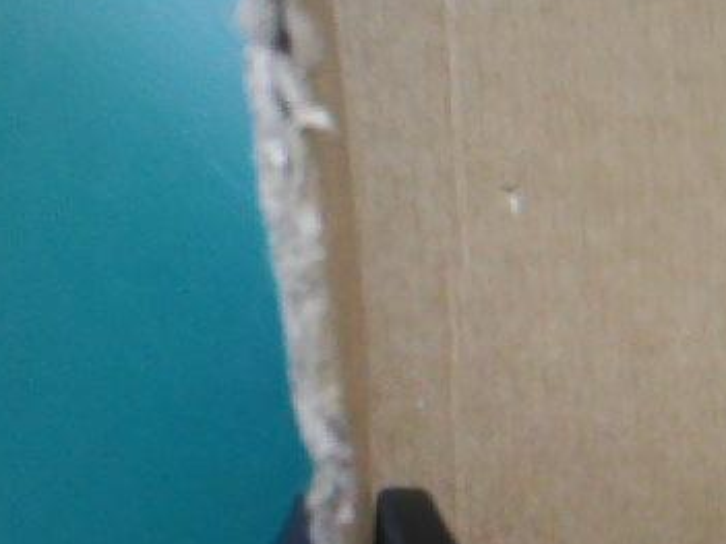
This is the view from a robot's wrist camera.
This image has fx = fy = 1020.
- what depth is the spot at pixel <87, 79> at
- 36.0 cm
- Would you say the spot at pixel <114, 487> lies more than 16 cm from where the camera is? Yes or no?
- yes
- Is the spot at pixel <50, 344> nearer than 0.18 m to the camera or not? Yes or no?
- no
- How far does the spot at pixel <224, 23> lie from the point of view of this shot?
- 34.7 cm
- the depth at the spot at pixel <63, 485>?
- 35.4 cm
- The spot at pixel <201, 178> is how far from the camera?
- 34.6 cm
